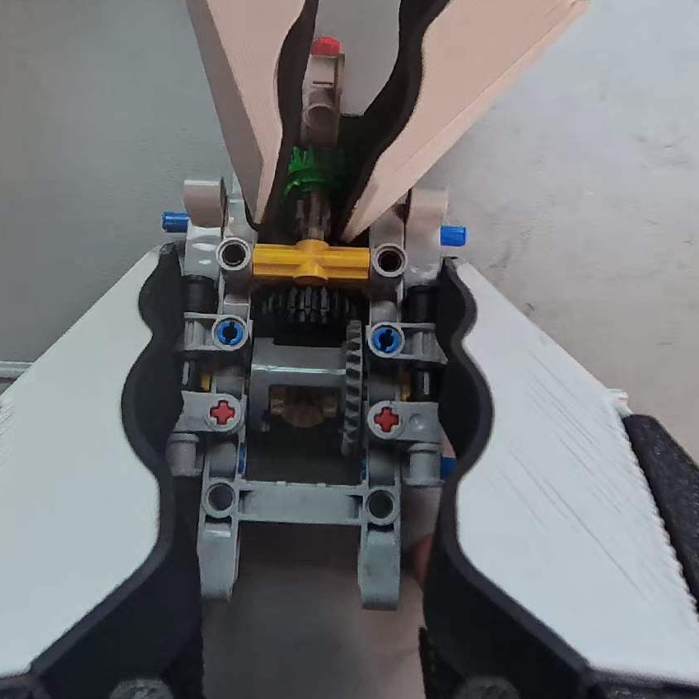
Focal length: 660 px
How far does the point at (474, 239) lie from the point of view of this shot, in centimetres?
17.0 centimetres
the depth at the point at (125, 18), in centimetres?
17.6 centimetres
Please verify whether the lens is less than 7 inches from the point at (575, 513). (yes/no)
yes
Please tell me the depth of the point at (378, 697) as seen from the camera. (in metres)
0.144 metres
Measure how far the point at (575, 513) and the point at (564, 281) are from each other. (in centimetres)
10.0 centimetres
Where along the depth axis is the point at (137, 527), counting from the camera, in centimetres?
7.5 centimetres
